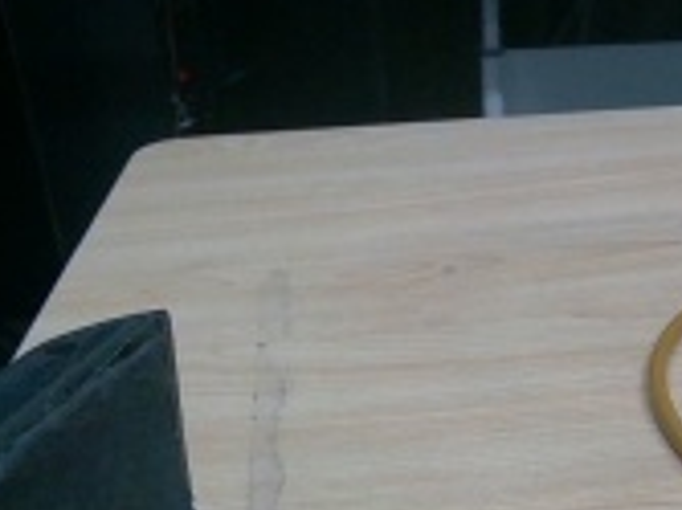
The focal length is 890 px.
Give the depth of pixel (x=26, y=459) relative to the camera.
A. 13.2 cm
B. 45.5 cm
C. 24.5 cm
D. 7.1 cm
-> D. 7.1 cm
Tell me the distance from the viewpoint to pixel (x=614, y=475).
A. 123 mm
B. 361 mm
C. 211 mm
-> C. 211 mm
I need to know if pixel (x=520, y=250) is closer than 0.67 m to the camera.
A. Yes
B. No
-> A. Yes
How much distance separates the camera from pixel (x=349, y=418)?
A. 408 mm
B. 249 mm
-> B. 249 mm
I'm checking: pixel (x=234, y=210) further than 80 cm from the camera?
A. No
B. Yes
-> A. No
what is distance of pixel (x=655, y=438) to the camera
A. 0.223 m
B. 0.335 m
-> A. 0.223 m
